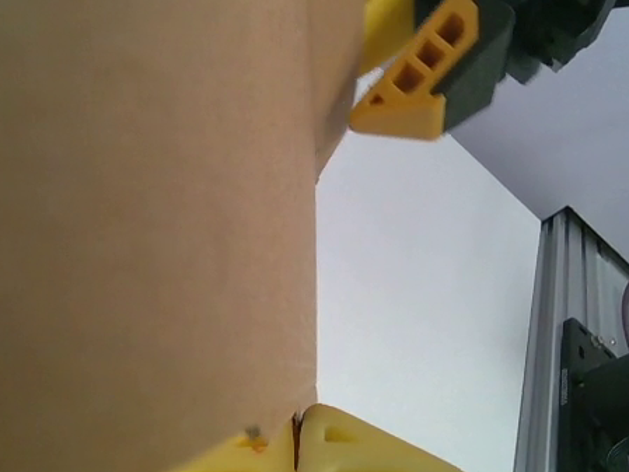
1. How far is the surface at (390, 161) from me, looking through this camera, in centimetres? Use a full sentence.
Relative to the camera, the surface at (390, 161) sits at a depth of 53.7 cm.
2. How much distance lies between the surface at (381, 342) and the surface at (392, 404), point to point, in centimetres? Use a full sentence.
In the real scene, the surface at (381, 342) and the surface at (392, 404) are separated by 4.4 cm, point to point.
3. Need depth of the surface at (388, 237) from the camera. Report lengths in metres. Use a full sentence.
From the lens, the surface at (388, 237) is about 0.460 m away.
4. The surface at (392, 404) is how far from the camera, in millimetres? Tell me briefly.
The surface at (392, 404) is at a depth of 355 mm.
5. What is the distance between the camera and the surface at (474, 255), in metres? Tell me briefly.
The surface at (474, 255) sits 0.531 m from the camera.
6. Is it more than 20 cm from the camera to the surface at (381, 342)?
Yes
